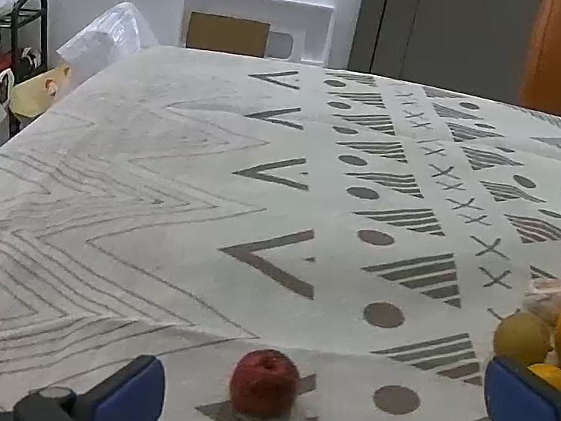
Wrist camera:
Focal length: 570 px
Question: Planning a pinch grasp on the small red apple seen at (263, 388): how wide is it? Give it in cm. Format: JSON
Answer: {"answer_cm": 2.4}

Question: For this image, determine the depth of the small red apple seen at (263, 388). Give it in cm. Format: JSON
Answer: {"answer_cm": 18.7}

